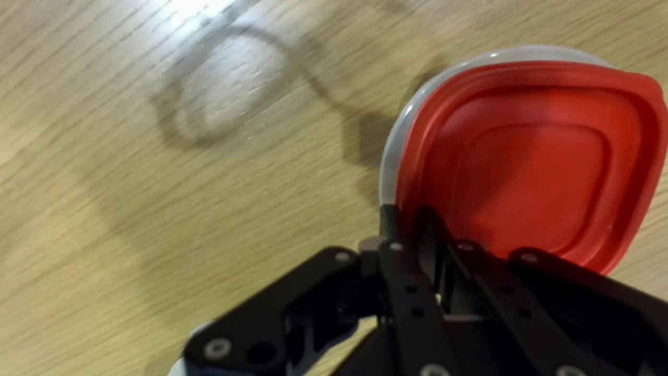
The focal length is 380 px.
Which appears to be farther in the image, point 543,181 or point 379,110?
point 379,110

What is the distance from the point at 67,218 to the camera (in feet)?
0.82

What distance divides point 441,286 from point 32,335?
0.32 meters

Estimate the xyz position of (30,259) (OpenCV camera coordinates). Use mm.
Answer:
(-209, 48, 261)

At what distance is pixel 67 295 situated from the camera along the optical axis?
0.908 feet

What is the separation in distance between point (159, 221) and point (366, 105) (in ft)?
0.51

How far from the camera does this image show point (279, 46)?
211mm

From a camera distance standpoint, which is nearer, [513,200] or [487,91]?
[487,91]

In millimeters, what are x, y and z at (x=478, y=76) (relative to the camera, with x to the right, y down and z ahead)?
(57, -46, 155)

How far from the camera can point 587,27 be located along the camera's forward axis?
227mm

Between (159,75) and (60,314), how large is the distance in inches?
7.93

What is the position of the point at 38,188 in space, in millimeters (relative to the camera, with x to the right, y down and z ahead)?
(-186, -1, 238)

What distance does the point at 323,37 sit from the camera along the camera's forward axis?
211 millimetres

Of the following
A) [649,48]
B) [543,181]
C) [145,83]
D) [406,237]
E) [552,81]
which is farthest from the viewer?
[649,48]

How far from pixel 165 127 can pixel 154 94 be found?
0.02m

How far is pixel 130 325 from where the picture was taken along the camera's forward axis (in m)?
0.29

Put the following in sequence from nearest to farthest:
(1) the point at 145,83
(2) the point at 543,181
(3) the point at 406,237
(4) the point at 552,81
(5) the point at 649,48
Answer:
(3) the point at 406,237, (4) the point at 552,81, (2) the point at 543,181, (1) the point at 145,83, (5) the point at 649,48

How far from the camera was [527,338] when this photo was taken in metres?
0.08

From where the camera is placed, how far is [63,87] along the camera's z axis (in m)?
0.21

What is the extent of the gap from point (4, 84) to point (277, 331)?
0.23 m

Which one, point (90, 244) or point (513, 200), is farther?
point (90, 244)

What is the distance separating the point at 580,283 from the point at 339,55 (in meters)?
0.16

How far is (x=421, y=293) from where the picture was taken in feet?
0.32
